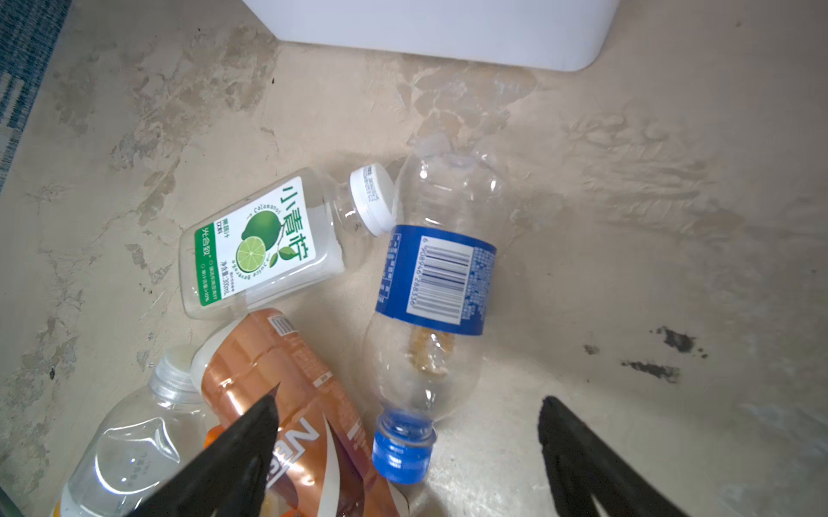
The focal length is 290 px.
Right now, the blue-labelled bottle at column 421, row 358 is 38 mm from the gripper tips.
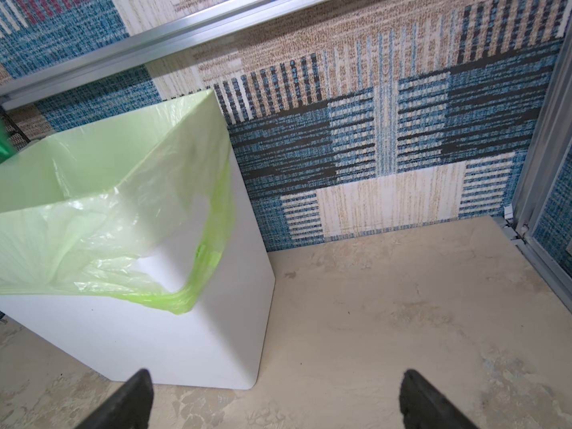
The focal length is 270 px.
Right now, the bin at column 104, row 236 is 165 mm from the gripper tips.
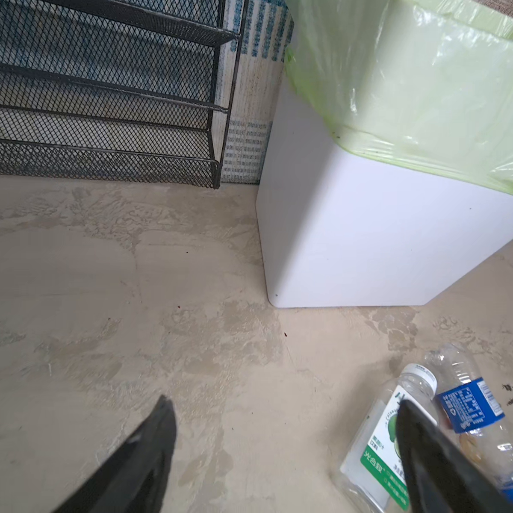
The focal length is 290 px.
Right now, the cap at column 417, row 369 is 309 mm from the gripper tips.
